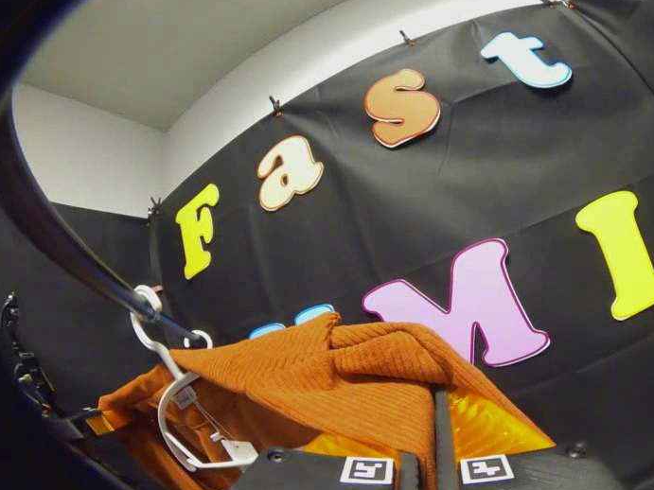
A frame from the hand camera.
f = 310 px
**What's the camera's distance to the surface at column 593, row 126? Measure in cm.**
It's about 43.6 cm away.

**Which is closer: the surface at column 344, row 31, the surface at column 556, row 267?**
Pretty sure it's the surface at column 556, row 267.

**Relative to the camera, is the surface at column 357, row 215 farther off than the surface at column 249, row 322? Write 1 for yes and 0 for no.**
0

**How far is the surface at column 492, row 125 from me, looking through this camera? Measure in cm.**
Around 57.5 cm.

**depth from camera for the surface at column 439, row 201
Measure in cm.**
That's 61.9 cm.

